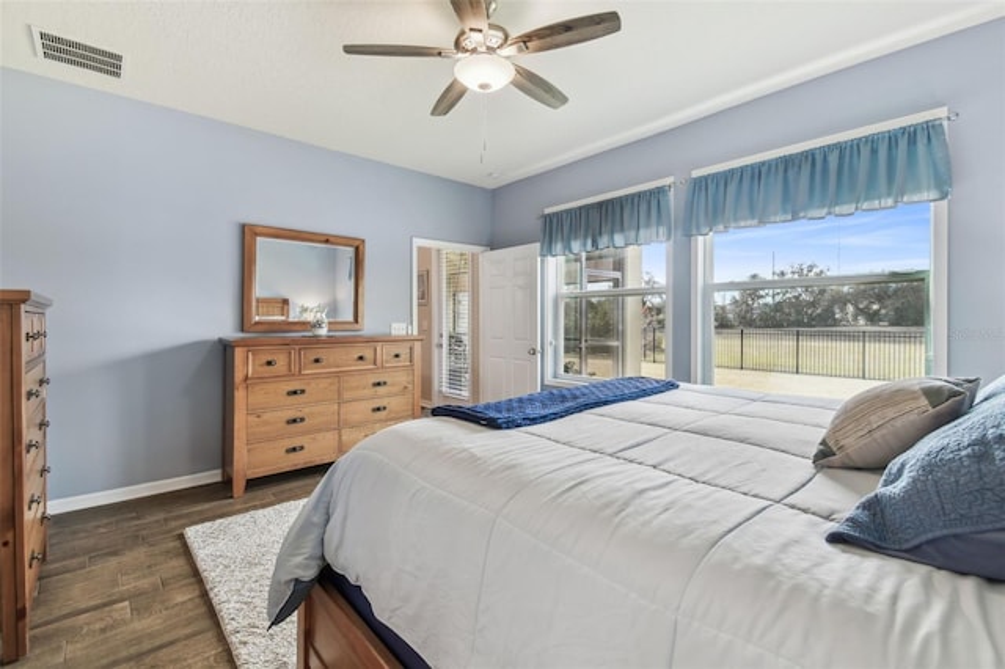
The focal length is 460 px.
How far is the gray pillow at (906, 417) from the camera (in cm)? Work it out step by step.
Endpoints: (819, 467), (953, 378)
True span ≈ 36.7 cm
Apparent span = √((953 - 819)² + (467 - 378)²) = 161 px
Depth = focal length · true span / apparent span = 460 · 36.7 / 161 = 104.9 cm
